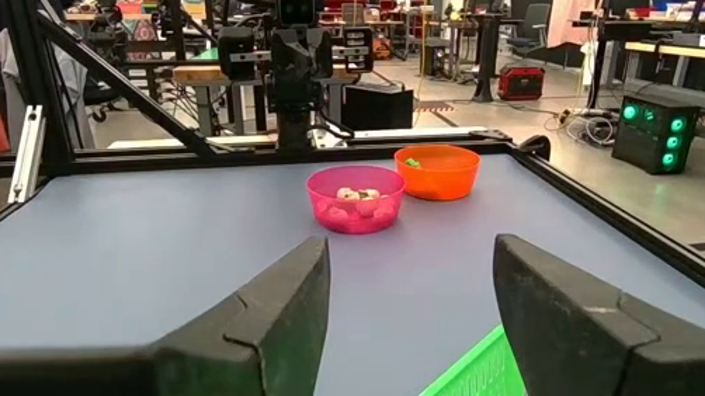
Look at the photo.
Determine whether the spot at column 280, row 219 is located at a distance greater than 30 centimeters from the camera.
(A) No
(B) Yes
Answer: (B) Yes
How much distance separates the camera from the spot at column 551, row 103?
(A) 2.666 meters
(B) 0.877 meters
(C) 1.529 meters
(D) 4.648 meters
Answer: (D) 4.648 meters
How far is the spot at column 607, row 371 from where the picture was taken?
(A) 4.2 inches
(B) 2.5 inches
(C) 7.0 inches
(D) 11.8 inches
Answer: (B) 2.5 inches
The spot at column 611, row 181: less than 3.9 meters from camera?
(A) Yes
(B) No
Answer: (A) Yes
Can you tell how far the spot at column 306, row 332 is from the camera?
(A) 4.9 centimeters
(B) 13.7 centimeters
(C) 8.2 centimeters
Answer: (C) 8.2 centimeters
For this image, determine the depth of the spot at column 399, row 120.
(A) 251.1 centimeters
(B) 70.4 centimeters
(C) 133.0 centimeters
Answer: (A) 251.1 centimeters
